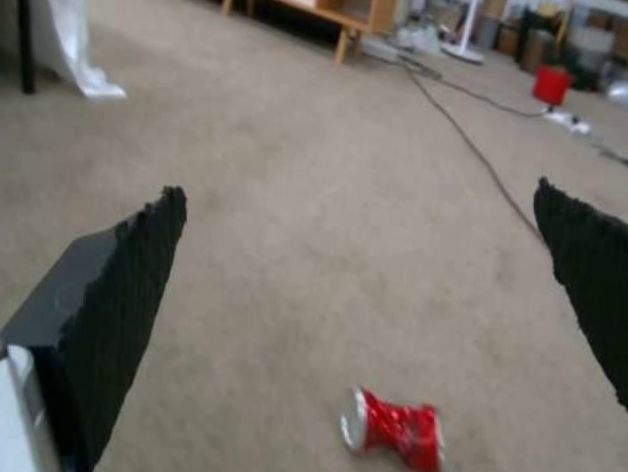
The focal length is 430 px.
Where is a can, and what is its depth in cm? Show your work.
Location: (394, 429)
Opposite edges: (341, 417), (442, 443)
Size in pixels = sqrt((442 - 341)^2 + (443 - 417)^2) = 104 px
Actual size: about 11.4 cm
Distance = focal length * actual size / size in pixels = 430 * 11.4 / 104 = 47.1 cm
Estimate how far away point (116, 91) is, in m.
1.113
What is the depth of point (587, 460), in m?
0.558
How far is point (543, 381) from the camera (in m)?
0.655
